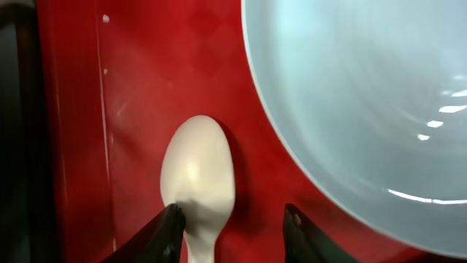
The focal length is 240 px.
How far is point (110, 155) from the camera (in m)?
0.11
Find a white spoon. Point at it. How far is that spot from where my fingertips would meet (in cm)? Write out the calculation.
Where the fingertips would meet: at (231, 216), depth ≈ 9.5 cm
White spoon: at (198, 175), depth ≈ 9.2 cm
Forward = object depth - fingertip depth = 9.2 - 9.5 = -0.3 cm
Right of the fingertips ≈ -1.3 cm
Down from the fingertips ≈ -1.7 cm
Total distance = √(forward² + right² + down²) = √((-0.3)² + (-1.3)² + (-1.7)²) = 2.2 cm
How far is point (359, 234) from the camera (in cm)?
10.9
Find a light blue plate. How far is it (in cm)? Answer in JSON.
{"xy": [365, 95], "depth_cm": 10.5}
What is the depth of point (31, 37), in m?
0.09
